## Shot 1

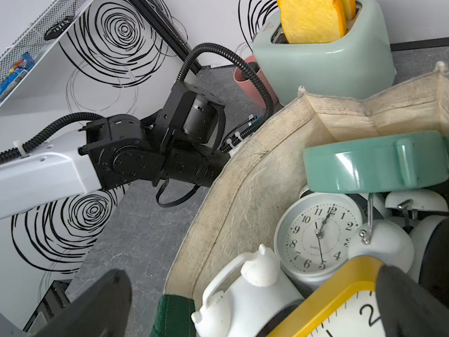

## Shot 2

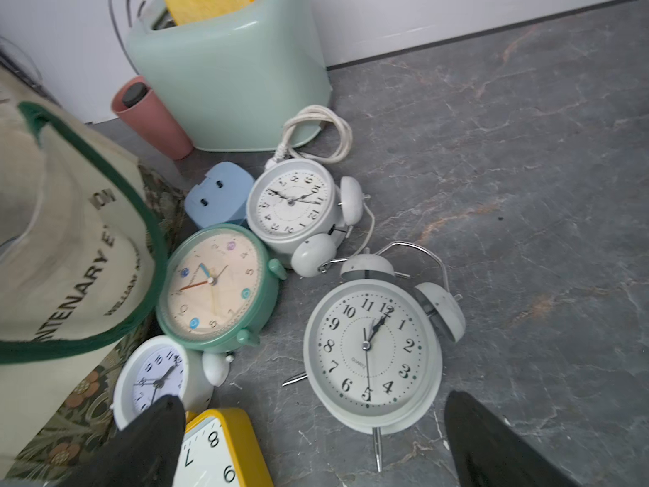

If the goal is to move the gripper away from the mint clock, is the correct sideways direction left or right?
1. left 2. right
2
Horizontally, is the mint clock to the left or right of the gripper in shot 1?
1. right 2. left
1
